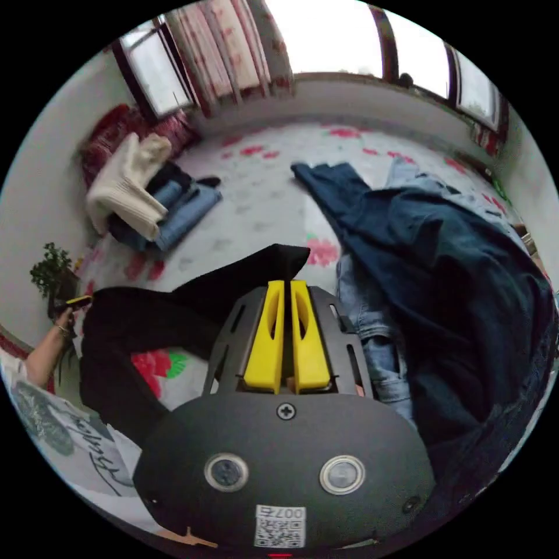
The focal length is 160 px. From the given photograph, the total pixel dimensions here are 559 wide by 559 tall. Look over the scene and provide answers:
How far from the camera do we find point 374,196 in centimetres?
27.5

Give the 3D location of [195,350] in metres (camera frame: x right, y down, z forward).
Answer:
(-0.163, 0.122, 0.275)

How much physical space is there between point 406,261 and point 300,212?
0.900ft

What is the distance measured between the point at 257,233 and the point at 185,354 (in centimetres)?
30.5

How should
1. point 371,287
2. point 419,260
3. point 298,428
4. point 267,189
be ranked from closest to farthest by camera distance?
1. point 298,428
2. point 419,260
3. point 371,287
4. point 267,189

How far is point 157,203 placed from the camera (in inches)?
10.74

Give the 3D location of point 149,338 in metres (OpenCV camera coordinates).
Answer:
(-0.305, 0.119, 0.297)

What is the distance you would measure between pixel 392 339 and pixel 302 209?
340 millimetres

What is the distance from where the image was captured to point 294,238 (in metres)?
0.34

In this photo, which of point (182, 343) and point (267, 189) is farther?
point (267, 189)

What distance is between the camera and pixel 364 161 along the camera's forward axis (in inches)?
18.00

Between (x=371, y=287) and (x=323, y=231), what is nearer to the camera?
(x=371, y=287)

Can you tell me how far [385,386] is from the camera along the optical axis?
139mm

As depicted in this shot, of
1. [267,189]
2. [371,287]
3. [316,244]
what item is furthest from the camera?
[267,189]

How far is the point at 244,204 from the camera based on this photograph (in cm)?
43.2

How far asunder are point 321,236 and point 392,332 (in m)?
0.24

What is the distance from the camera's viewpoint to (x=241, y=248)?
0.36 metres

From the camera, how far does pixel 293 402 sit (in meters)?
0.05

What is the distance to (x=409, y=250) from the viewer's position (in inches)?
6.72

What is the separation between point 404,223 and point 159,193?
1.691 ft

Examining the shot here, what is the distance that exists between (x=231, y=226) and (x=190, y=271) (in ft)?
0.51

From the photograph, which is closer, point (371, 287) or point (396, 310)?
point (396, 310)

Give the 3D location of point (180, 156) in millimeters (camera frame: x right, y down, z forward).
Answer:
(-861, -1105, 968)
